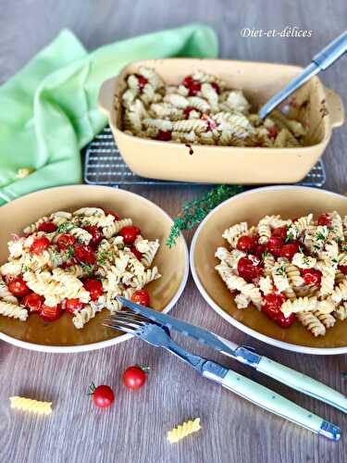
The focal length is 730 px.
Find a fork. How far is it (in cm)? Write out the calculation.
Position in the image: (223, 375)
Edge pixels: (112, 316), (340, 436)
Size in pixels = √((340 - 112)² + (436 - 316)²) = 258 px
Real size ≈ 21.5 cm
Depth = focal length × real size / size in pixels = 730 × 21.5 / 258 = 60.8 cm
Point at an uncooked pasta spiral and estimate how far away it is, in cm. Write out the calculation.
Position in the image: (183, 430)
Edge pixels: (167, 439), (199, 421)
Size in pixels = √((199 - 167)² + (439 - 421)²) = 37 px
Real size ≈ 3.0 cm
Depth = focal length × real size / size in pixels = 730 × 3.0 / 37 = 59.2 cm
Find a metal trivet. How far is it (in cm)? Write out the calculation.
Position in the image: (121, 174)
Edge pixels: (86, 161), (325, 180)
Size in pixels = √((325 - 86)² + (180 - 161)²) = 240 px
Real size ≈ 27.1 cm
Depth = focal length × real size / size in pixels = 730 × 27.1 / 240 = 82.4 cm
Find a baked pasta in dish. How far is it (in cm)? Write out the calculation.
Position in the image: (202, 113)
Edge pixels: (122, 96), (303, 135)
Size in pixels = √((303 - 122)² + (135 - 96)²) = 185 px
Real size ≈ 20.3 cm
Depth = focal length × real size / size in pixels = 730 × 20.3 / 185 = 80.1 cm
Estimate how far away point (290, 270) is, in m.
0.66
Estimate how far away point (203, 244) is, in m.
0.71
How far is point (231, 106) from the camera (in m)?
0.82
